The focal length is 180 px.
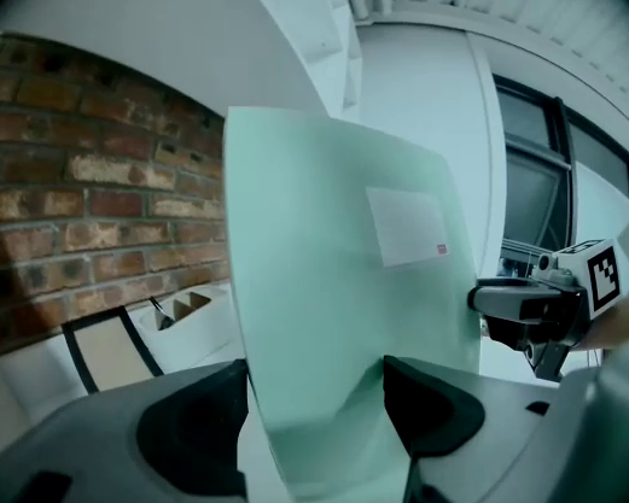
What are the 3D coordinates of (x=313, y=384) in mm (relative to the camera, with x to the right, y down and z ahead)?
(0, 60, 70)

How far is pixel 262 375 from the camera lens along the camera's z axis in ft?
0.211

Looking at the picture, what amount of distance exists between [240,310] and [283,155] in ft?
0.255

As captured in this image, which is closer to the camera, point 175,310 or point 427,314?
point 427,314

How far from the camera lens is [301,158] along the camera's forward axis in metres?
0.092

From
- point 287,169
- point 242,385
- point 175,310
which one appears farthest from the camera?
point 175,310

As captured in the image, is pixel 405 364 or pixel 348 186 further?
pixel 348 186

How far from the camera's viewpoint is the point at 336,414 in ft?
0.227

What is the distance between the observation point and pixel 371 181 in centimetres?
10.4

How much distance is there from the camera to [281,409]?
62 millimetres

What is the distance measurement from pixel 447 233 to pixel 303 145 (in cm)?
11.3

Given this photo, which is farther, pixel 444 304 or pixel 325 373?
pixel 444 304

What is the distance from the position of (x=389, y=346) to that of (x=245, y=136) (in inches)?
5.37

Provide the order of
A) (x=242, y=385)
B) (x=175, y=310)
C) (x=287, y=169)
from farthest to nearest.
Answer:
(x=175, y=310)
(x=287, y=169)
(x=242, y=385)

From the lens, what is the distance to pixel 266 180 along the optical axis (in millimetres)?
83

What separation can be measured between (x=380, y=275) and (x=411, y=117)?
1.202m

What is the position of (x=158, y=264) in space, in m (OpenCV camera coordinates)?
(-0.348, 0.022, 0.335)

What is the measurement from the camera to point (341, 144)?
0.338 feet

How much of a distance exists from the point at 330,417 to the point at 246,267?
0.271ft

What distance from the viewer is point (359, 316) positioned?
0.085 metres

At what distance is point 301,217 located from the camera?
0.084 meters

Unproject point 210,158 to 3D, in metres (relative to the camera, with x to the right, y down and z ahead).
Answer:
(-0.276, -0.256, 0.432)

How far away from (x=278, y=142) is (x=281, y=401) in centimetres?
12.6
